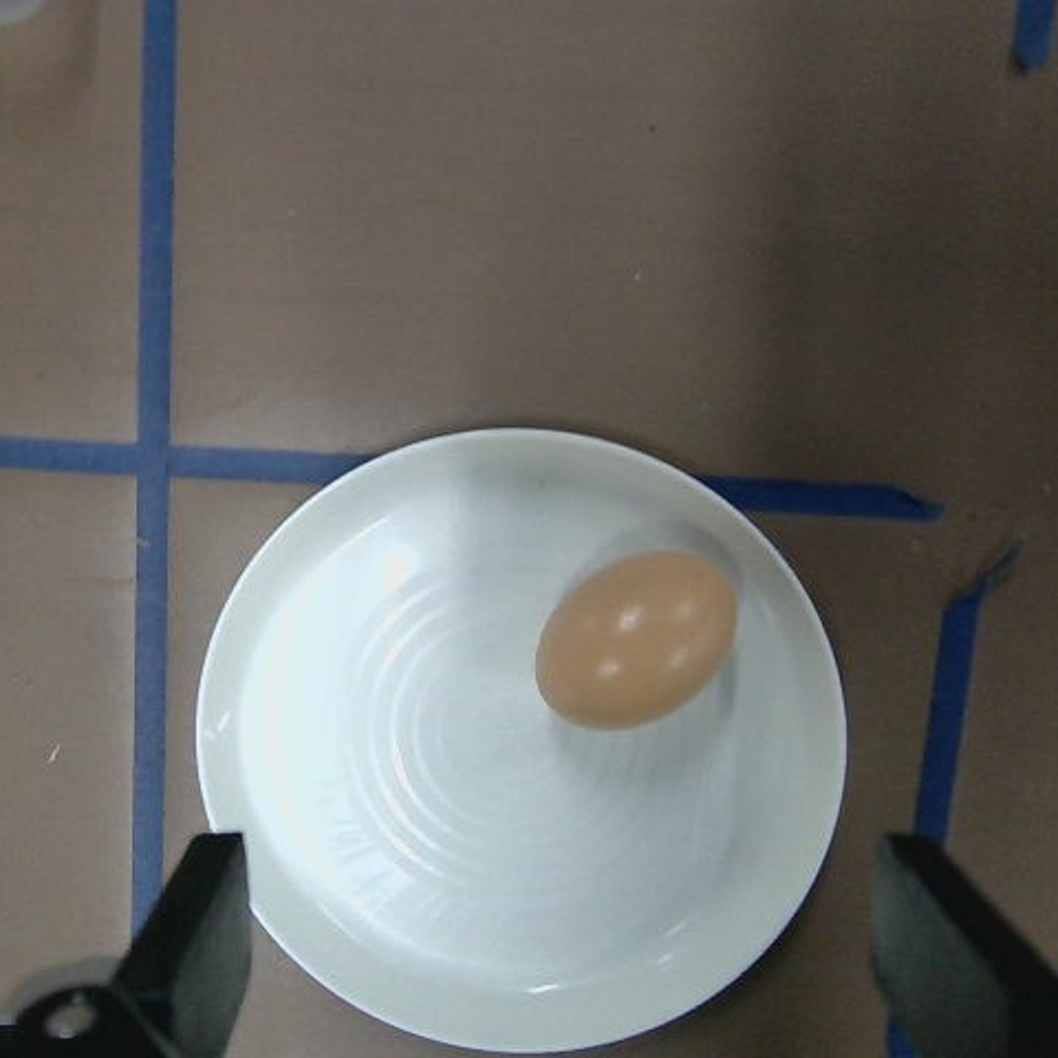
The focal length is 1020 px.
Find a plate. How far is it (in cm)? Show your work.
Pixel: (336, 728)
Edges: (197, 740), (845, 740)
Size in pixels = 845 − 197 = 648 px
Physical size ≈ 18.6 cm
Depth = focal length × physical size ÷ size in pixels = 1020 × 18.6 ÷ 648 = 29.3 cm
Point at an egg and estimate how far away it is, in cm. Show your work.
Pixel: (638, 640)
Edges: (540, 693), (732, 586)
Size in pixels = √((732 − 540)² + (693 − 586)²) = 220 px
Physical size ≈ 6.2 cm
Depth = focal length × physical size ÷ size in pixels = 1020 × 6.2 ÷ 220 = 28.7 cm
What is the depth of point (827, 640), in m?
0.292
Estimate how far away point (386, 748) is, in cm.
30.3
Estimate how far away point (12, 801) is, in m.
0.321
